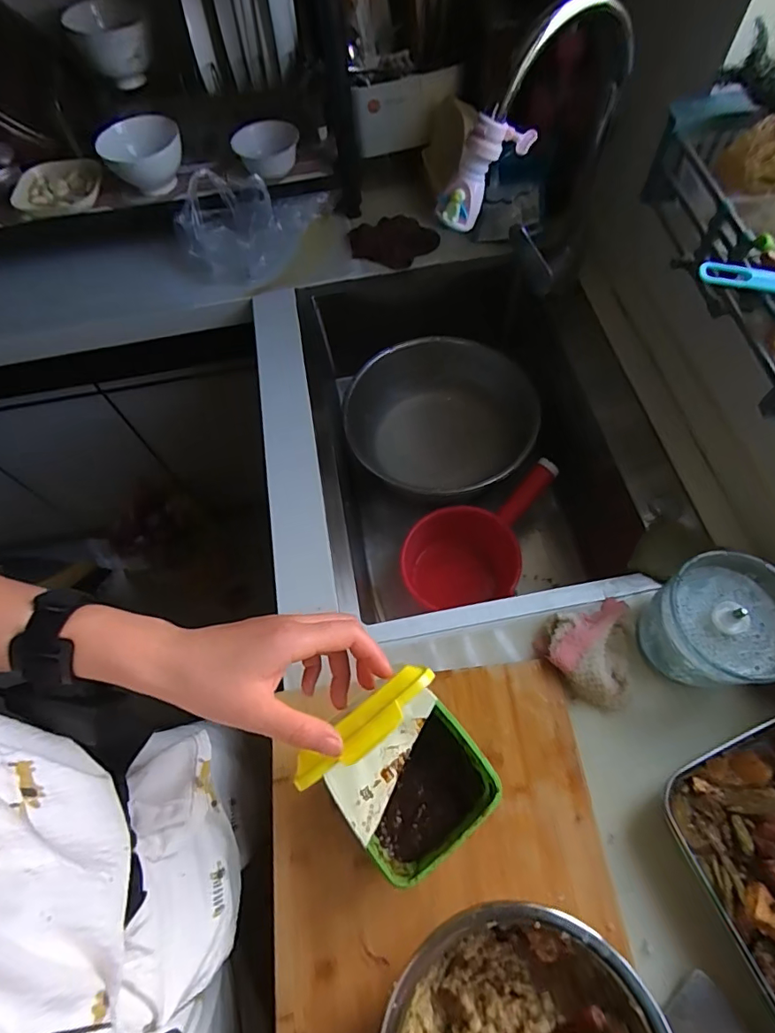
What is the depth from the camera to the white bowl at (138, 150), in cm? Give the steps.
Opposite edges: (95, 150), (182, 150)
Physical span parallel to the image plane ≈ 14.2 cm
Span in the image = 182 - 95 = 87 px
Focal length ≈ 500 px
Depth = focal length × physical span / span in the image = 500 × 14.2 / 87 = 81.6 cm
